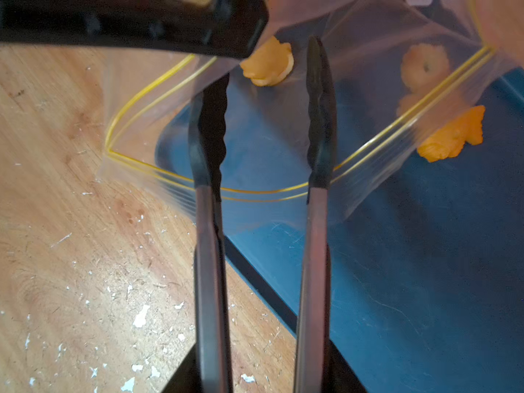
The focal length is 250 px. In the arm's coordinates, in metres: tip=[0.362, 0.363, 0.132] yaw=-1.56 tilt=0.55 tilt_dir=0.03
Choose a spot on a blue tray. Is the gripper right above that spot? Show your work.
Blue tray: pixel (477, 323)
Where the gripper would land: (266, 293)
Gap right in the picture ≈ 0.172 m
Gap up in the picture ≈ -0.024 m
Picture right, in the arm's axes = (cos(yaw), sin(yaw)) = (cos(-1.56), sin(-1.56)) = (0.011, -1.000)
Picture up, in the arm's axes = (-sin(yaw), cos(yaw)) = (1.000, 0.011)
Move = gap right × picture right + gap up × picture up = 0.172 × (0.011, -1.000) + (-0.024) × (1.000, 0.011) = (-0.022, -0.172) m
New position = tip + move = (0.362, 0.363) + (-0.022, -0.172) = (0.340, 0.191) m
Distance to move = √((-0.022)² + (-0.172)²) = 0.173 m
Lined up (within 0.02 m)? 0.173 ≥ 0.02, so no
